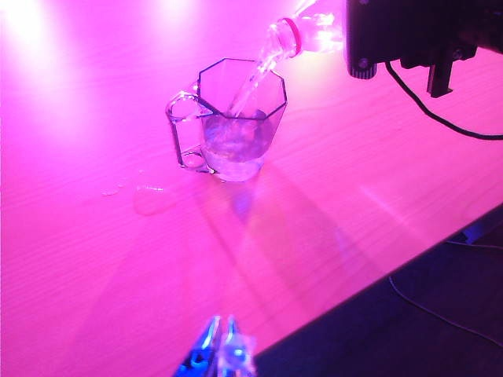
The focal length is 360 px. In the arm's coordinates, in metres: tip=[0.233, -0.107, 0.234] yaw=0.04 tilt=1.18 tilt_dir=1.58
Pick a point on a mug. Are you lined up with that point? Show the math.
Mug: pixel (222, 143)
Spot straight below the gripper: below the image
Gap right in the image ≈ -0.014 m
Gap up in the image ≈ 0.203 m
Image right, in the arm's axes = (cos(yaw), sin(yaw)) = (cos(0.04), sin(0.04)) = (0.999, 0.040)
Image up, in the arm's axes = (-sin(yaw), cos(yaw)) = (-0.040, 0.999)
Move = gap right * image right + gap up * image up = -0.014 * (0.999, 0.040) + 0.203 * (-0.040, 0.999) = (-0.022, 0.202) m
Goal = tip + move = (0.233, -0.107) + (-0.022, 0.202) = (0.211, 0.095) m
Length of the move = sqrt((-0.022)^2 + 0.202^2) = 0.203 m
Lined up (within 0.02 m)? 0.203 >= 0.02, so no
